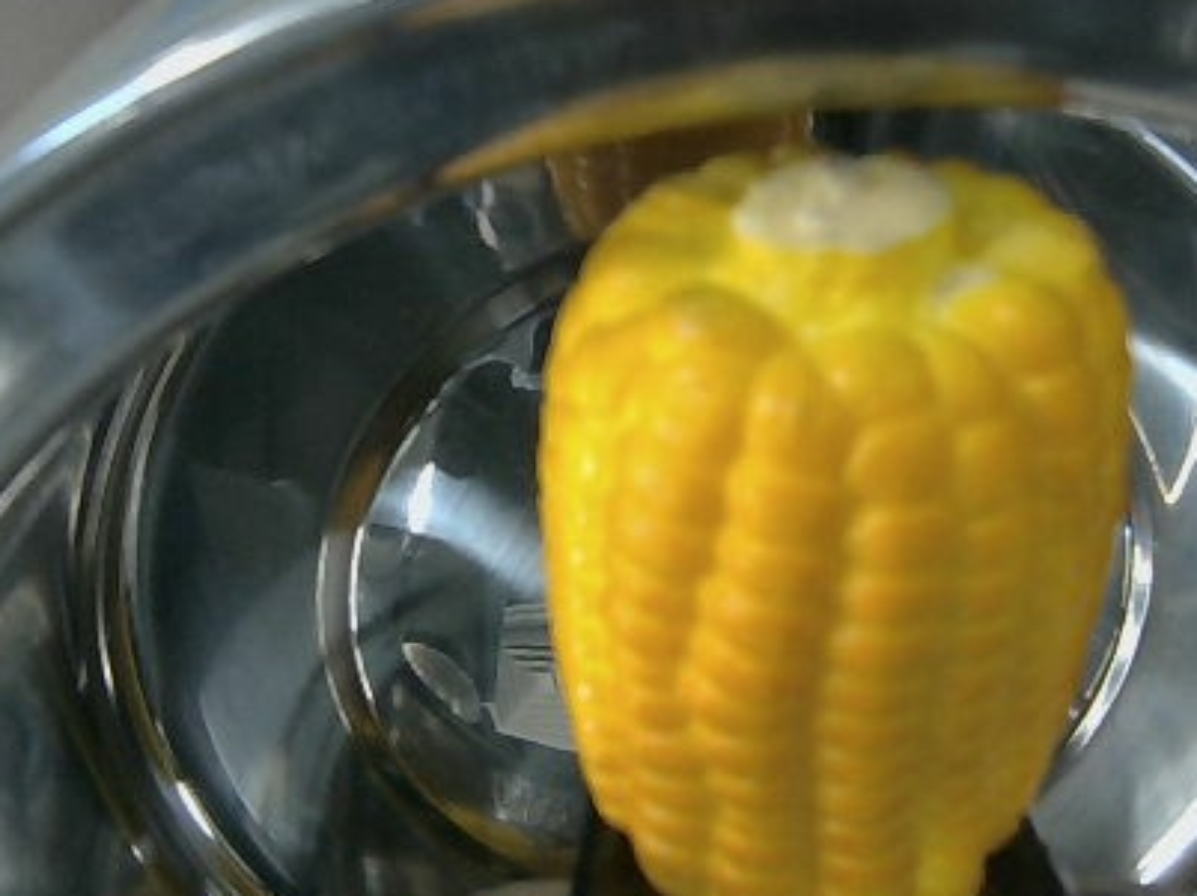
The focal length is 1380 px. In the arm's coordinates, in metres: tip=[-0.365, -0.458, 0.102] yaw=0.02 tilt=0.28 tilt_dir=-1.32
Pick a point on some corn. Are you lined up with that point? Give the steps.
Corn: at (838, 439)
Where the gripper would land: (796, 820)
Error right in the picture ≈ -0.004 m
Error up in the picture ≈ 0.069 m
Picture right, in the arm's axes = (cos(yaw), sin(yaw)) = (cos(0.02), sin(0.02)) = (1.000, 0.020)
Picture up, in the arm's axes = (-sin(yaw), cos(yaw)) = (-0.020, 1.000)
Move = error right * picture right + error up * picture up = -0.004 * (1.000, 0.020) + 0.069 * (-0.020, 1.000) = (-0.005, 0.069) m
Goal = tip + move = (-0.365, -0.458) + (-0.005, 0.069) = (-0.370, -0.389) m
Distance to move = sqrt((-0.005)^2 + 0.069^2) = 0.069 m
Lined up (within 0.02 m)? 0.069 >= 0.02, so no
